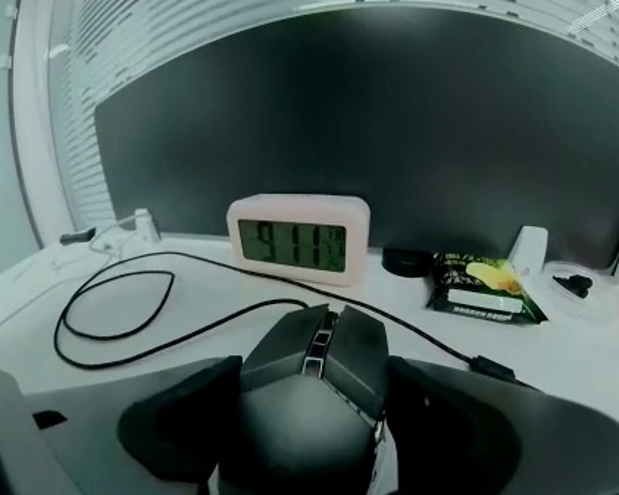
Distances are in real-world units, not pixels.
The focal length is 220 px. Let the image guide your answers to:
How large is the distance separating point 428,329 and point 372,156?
158 millimetres

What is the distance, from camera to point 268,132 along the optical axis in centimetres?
21.5

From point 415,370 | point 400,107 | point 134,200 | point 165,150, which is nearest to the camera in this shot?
point 415,370

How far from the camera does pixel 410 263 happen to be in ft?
0.689

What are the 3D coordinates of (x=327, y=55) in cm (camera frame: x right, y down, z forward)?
(1.7, -17.8, 16.8)

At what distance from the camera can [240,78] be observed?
0.644 ft

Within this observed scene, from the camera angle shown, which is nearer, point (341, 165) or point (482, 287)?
point (482, 287)

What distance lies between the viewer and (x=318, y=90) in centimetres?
18.5

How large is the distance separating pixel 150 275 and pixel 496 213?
1.279ft

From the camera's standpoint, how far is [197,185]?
0.268 metres

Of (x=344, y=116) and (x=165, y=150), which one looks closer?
(x=344, y=116)

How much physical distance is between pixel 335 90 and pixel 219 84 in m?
0.130

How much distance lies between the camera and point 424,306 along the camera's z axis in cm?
17.1

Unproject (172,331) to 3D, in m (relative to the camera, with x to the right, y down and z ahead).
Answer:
(-0.110, 0.068, 0.156)

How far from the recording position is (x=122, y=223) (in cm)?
35.4

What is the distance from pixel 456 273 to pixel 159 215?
0.397m

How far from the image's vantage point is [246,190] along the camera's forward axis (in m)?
0.251
